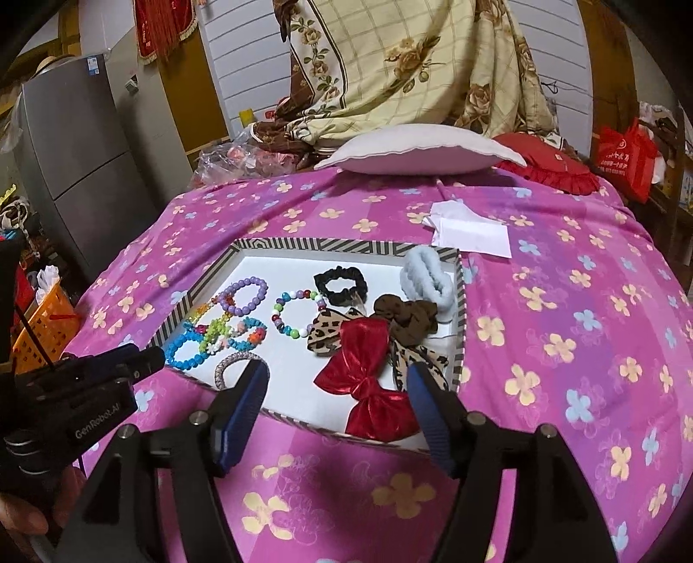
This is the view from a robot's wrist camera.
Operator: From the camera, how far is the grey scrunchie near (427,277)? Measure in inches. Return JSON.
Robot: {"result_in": 9.7}
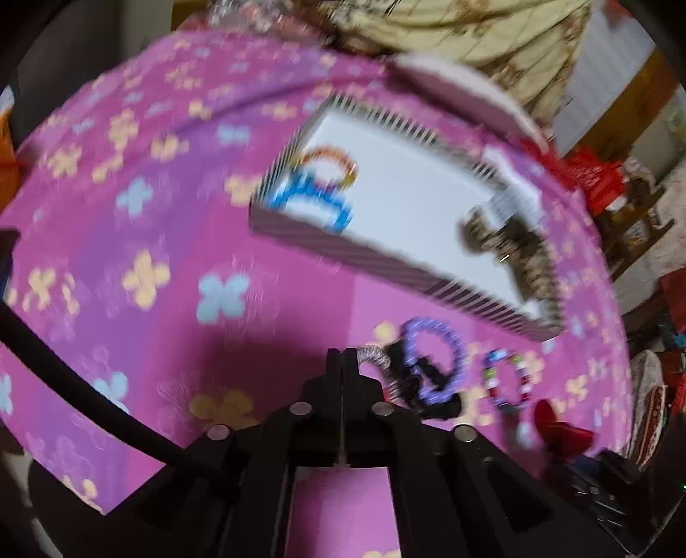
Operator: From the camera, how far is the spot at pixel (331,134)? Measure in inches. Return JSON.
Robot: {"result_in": 10.9}
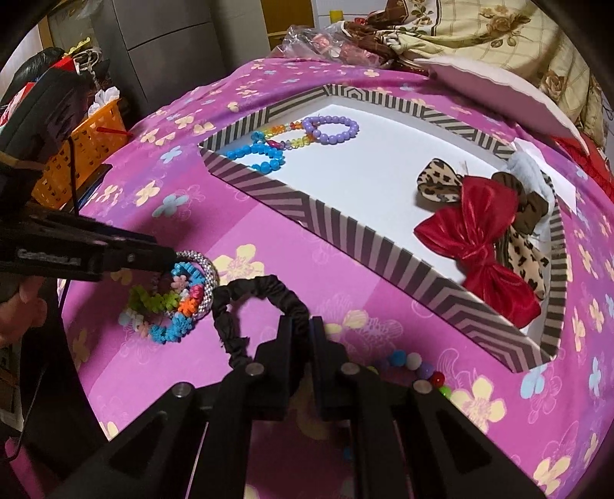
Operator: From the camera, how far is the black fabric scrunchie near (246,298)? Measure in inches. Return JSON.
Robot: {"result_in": 5.8}
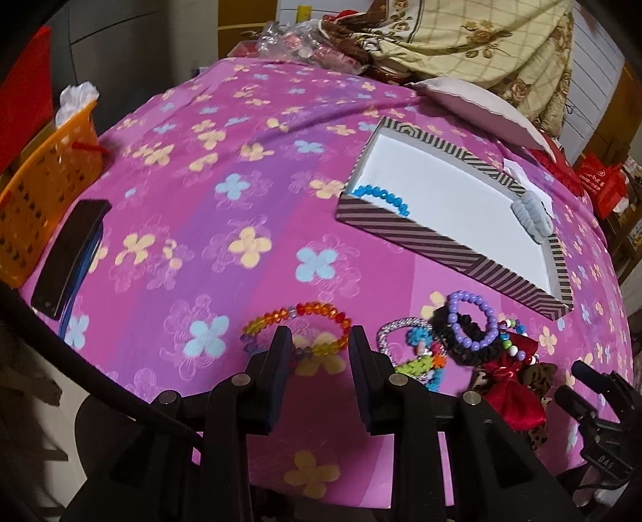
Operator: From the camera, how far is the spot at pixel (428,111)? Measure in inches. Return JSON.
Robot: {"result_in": 19.3}
